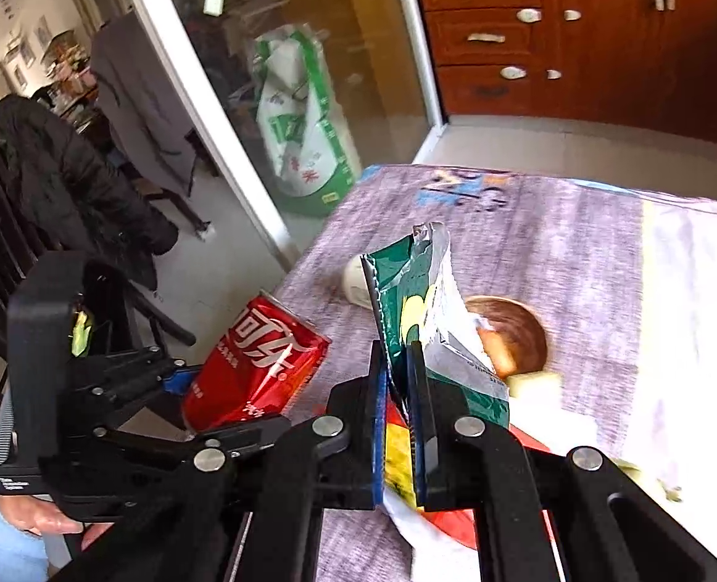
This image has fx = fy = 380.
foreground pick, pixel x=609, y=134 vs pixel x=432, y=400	pixel x=432, y=400
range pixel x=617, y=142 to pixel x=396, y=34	86.7 cm
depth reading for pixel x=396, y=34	101.9 cm
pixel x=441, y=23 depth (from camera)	104.9 cm
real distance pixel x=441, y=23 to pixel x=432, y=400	137.0 cm
